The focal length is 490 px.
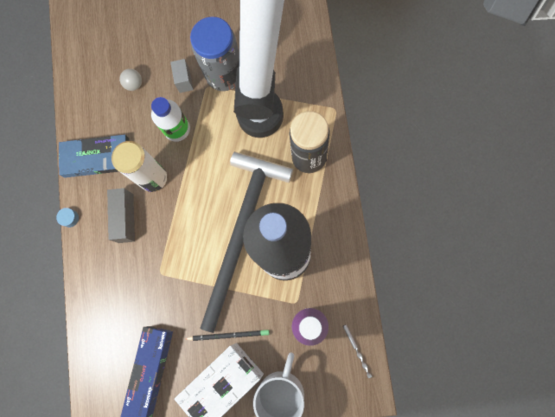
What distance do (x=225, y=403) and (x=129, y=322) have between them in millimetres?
230

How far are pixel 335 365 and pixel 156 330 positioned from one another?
11.96 inches

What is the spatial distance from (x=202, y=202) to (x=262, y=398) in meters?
0.352

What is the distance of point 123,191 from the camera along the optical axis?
33.44 inches

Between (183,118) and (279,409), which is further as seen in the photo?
(183,118)

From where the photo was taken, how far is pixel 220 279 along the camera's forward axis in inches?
32.64

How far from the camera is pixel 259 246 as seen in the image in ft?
1.942

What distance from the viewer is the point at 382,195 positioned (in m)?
1.669

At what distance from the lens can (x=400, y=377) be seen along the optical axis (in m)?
1.547

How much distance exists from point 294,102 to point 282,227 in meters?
0.422

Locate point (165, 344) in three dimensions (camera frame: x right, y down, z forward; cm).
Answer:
(-18.7, 22.7, 80.9)

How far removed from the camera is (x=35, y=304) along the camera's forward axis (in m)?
1.666

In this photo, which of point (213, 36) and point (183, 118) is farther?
point (183, 118)

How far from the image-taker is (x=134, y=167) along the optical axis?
2.505 ft

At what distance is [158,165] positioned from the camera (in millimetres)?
848

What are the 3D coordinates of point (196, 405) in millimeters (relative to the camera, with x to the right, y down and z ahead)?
(-125, 304, 748)
